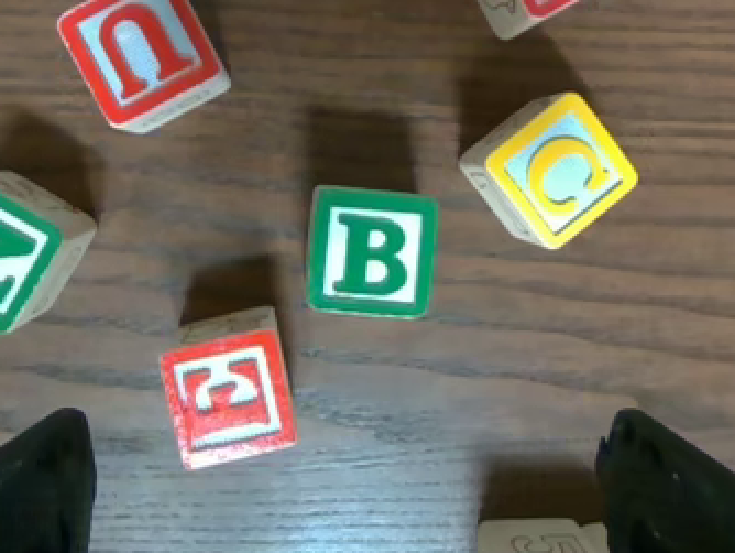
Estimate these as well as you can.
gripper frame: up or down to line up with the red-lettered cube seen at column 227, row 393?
down
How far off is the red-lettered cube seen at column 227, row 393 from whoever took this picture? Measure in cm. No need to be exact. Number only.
18
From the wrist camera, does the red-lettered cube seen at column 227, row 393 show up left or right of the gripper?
left
